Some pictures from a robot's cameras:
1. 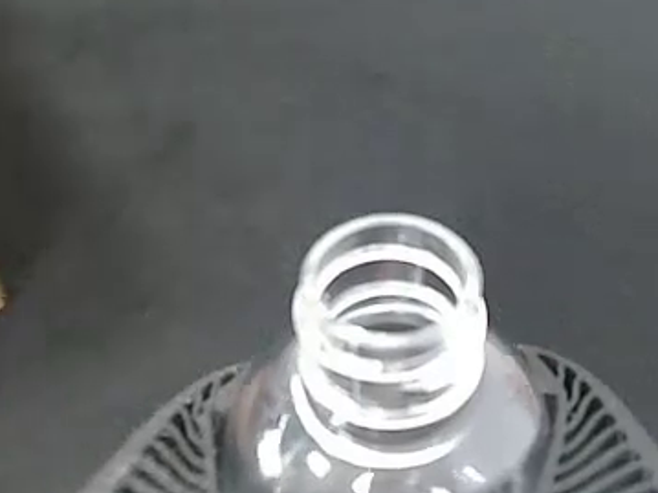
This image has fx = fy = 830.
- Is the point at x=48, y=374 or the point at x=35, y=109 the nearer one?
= point at x=48, y=374
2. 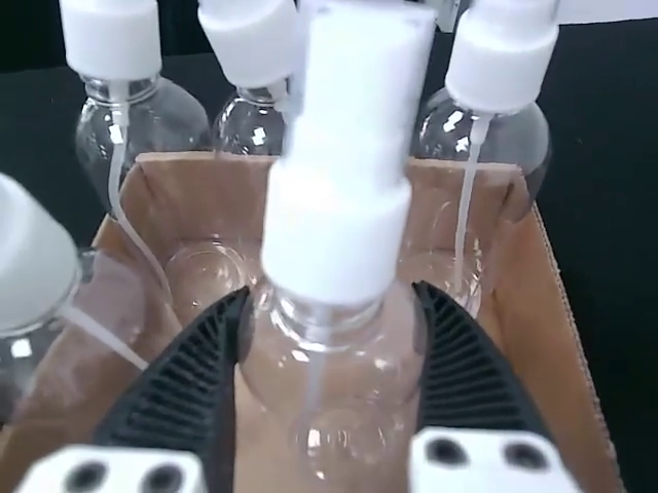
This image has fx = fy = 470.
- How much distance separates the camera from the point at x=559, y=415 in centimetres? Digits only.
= 15.3
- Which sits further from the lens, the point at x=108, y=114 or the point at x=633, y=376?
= point at x=633, y=376
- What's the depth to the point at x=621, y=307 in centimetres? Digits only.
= 20.2
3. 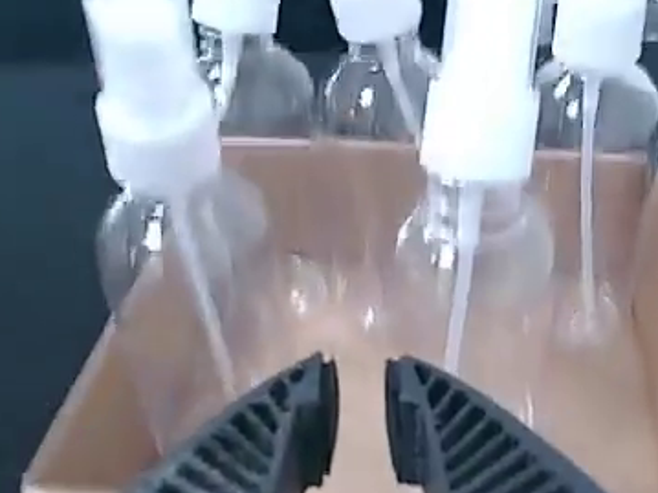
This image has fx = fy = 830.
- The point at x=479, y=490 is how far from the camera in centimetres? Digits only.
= 10.1
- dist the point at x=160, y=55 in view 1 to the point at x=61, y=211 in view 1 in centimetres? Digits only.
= 5.7
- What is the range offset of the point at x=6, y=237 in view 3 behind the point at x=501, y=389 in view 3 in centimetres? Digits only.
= 8.1
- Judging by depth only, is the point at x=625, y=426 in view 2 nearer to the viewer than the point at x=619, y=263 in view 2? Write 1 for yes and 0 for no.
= 1
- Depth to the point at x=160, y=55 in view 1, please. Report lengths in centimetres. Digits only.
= 25.7
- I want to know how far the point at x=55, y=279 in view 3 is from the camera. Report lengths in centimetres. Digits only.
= 32.3
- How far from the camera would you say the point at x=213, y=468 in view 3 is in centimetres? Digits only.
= 9.8
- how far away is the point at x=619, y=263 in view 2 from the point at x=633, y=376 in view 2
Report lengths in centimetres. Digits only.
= 5.2
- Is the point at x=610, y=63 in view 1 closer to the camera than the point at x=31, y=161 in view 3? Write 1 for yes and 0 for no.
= 1
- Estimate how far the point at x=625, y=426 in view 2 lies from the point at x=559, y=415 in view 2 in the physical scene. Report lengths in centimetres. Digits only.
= 4.8
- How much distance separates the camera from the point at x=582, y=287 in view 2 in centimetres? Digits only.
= 21.1
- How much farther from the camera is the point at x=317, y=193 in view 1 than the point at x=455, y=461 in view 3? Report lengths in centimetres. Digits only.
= 12.7
